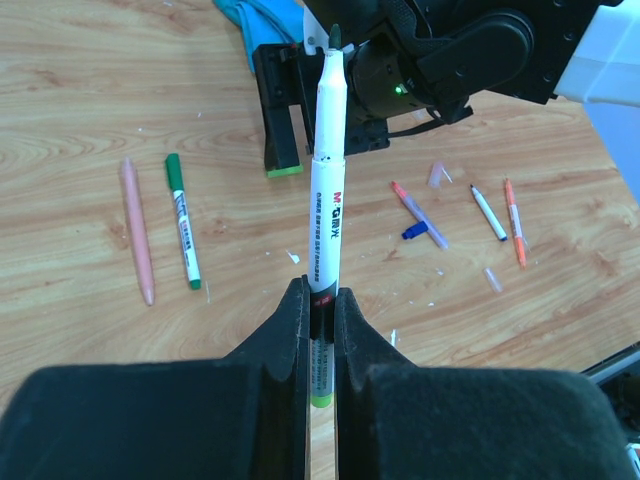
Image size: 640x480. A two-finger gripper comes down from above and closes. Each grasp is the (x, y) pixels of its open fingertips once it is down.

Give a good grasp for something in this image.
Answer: [[116, 227], [157, 222]]

